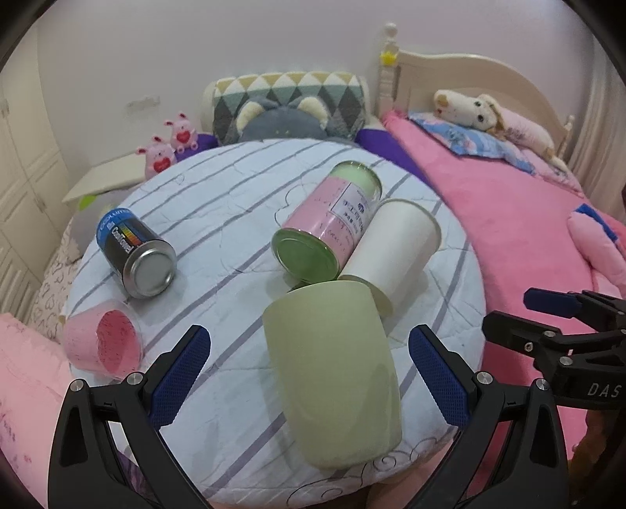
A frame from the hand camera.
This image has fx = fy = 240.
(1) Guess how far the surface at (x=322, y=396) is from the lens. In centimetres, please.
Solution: Approximately 10.5 centimeters.
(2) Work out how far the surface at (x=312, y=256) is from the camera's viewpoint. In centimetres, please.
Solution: 19.0 centimeters, roughly.
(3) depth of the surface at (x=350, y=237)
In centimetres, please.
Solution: It's roughly 19.9 centimeters from the lens.
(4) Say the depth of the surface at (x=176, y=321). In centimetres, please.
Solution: Somewhere near 19.3 centimeters.
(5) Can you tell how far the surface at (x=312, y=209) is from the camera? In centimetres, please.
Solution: About 19.8 centimeters from the camera.
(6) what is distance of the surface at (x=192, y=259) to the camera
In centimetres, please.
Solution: 24.3 centimeters.
